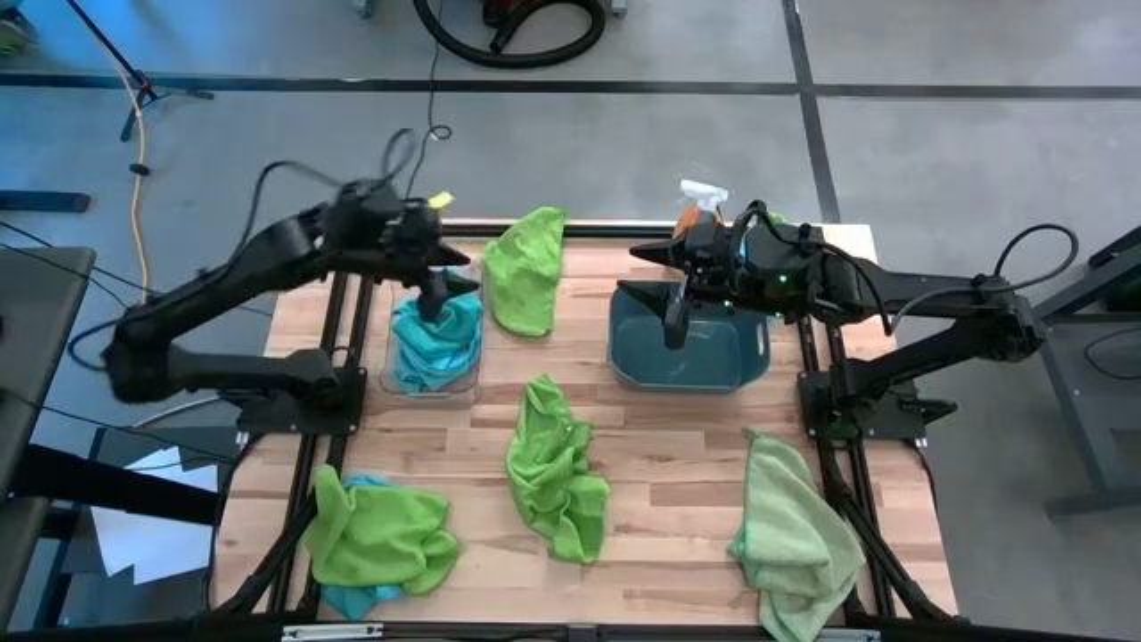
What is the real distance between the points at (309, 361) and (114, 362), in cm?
25.8
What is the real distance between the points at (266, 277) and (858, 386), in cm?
85.0
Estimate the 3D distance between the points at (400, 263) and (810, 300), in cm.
50.7
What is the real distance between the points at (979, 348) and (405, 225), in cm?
75.1
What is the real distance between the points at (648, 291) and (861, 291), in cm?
23.5
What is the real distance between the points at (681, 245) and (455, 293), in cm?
32.4
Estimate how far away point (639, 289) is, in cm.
69.3
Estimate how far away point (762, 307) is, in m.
0.654
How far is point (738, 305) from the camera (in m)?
0.666
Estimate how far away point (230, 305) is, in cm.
68.0
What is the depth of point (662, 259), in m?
0.738
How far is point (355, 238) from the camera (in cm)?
68.9
